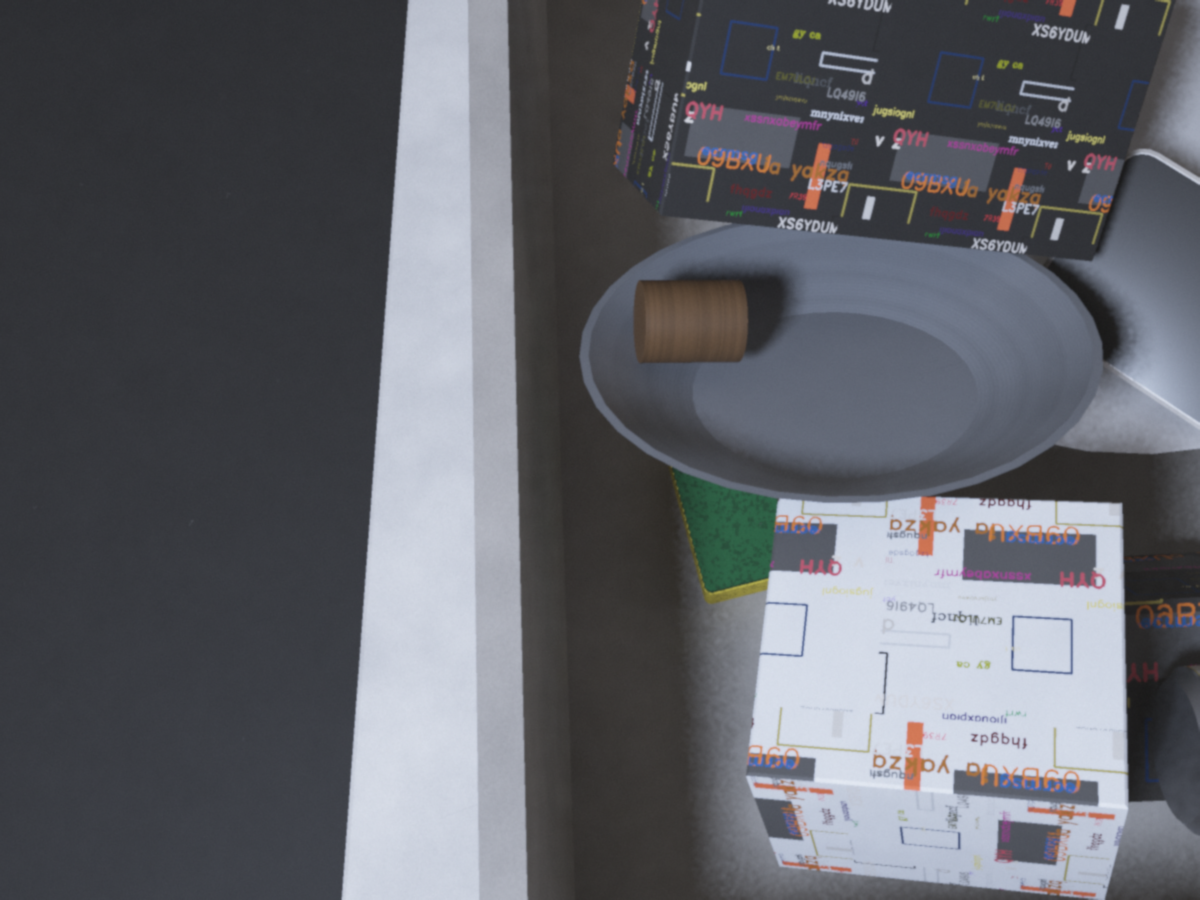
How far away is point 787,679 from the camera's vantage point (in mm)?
406

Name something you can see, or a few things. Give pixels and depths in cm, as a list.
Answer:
- box (945, 692): 39.5 cm

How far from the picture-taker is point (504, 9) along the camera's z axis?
0.49 m

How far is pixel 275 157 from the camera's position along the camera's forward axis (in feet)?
5.09

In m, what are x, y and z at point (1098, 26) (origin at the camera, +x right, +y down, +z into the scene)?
(0.163, -0.138, 0.478)

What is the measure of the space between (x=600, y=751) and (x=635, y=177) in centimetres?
22.8

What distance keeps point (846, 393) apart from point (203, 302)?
1.14 meters

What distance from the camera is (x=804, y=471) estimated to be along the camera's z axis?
0.46 metres

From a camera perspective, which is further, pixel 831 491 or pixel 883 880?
pixel 883 880

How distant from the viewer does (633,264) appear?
0.64 m

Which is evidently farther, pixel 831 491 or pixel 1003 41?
pixel 1003 41

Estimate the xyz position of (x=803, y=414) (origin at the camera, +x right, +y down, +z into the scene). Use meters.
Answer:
(0.067, -0.012, 0.483)

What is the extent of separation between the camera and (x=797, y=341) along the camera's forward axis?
0.52m

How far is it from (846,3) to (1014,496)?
0.23 metres

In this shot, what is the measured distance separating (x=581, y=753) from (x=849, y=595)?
199 millimetres

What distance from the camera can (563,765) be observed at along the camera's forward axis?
1.791 feet

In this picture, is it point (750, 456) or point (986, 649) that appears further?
point (750, 456)

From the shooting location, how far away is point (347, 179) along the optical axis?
1.54 metres
